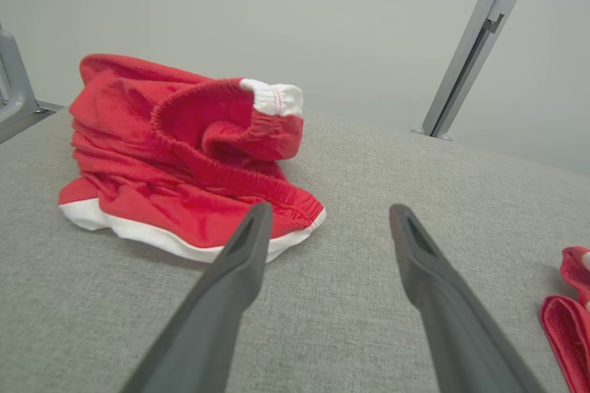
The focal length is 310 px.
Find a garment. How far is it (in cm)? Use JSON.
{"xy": [184, 136], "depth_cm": 19.6}
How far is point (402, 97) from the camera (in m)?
0.699
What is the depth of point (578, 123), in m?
0.698
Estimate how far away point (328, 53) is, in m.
0.656
